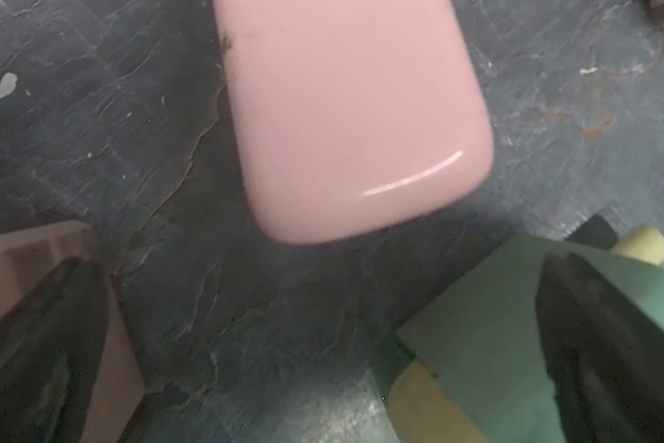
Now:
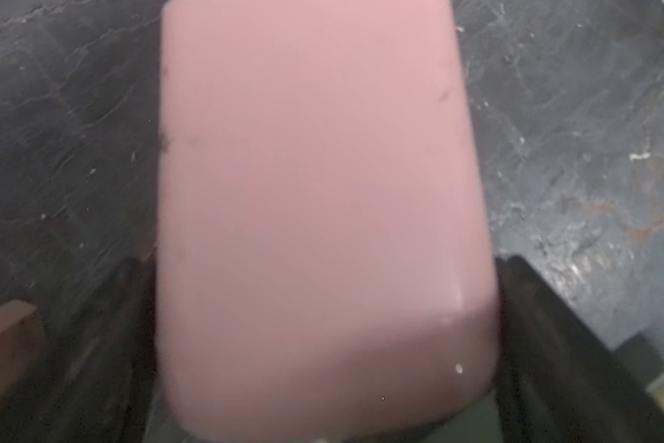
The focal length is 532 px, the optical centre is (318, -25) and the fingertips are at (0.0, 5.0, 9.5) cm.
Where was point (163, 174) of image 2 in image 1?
[230, 64]
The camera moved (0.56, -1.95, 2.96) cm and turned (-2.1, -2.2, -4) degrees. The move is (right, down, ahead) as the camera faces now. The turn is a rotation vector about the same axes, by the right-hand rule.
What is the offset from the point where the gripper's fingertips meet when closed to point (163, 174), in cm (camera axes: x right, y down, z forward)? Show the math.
Same point in image 1: (230, 64)
Lens distortion: small
Corrected for the turn = (230, 64) rotated by (2.1, 2.2, 4) degrees = (246, 38)
Disparity in y = 38 - 174 = -136 px
Pixels from centre = 38 - (-25) = 63 px
Depth = (focal length · move down - pixels from centre · move ahead) / disparity = (532 · (-1.95) - 63 · 2.96) / (-136) = (-1037.4 - 186.48) / (-136) = -1223.88 / (-136) = 9.0 cm
Right of the camera ≈ -2.6 cm
Down from the camera ≈ 3.2 cm
From the fingertips = (right, down, depth) - fingertips = (-2.6, 3.2, 9.0) - (0.0, 5.0, 9.5) = (-2.6, -1.8, -0.5) cm
Would the fingertips close on that exact spot? no
